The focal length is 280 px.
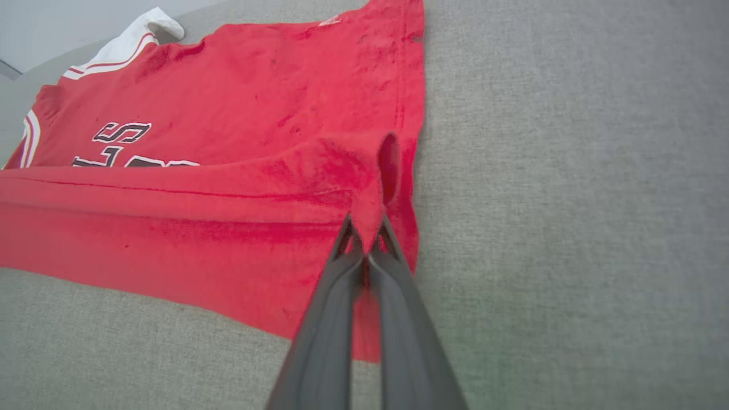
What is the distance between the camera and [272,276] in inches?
5.82

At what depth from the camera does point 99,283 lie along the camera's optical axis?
0.18 meters

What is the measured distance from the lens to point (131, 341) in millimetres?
158

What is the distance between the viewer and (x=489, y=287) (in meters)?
0.12

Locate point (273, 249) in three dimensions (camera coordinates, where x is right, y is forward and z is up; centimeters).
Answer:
(-4.9, 15.2, -2.7)

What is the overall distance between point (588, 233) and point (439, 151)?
0.263 ft

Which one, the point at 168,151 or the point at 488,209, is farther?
the point at 168,151

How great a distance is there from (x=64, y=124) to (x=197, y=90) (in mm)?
165

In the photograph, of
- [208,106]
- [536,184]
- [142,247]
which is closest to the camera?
[536,184]

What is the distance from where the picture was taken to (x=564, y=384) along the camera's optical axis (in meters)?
0.11

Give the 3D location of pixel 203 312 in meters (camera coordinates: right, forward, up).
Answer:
(-0.090, 0.153, -0.063)

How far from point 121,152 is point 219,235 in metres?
0.13

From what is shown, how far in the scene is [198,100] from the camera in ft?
0.74

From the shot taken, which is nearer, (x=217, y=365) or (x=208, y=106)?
(x=217, y=365)

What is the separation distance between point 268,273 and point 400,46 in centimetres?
16.7

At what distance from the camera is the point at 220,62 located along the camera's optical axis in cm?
23.9

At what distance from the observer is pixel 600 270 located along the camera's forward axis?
0.12m

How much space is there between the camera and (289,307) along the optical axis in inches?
5.51

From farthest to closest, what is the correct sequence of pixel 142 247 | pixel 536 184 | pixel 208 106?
pixel 208 106 > pixel 142 247 > pixel 536 184

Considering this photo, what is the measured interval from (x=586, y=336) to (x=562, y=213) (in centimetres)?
5.3

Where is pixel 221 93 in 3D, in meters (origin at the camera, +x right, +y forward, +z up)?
(-0.113, 0.220, 0.086)

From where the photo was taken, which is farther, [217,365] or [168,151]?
[168,151]

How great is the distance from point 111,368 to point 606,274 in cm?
26.7
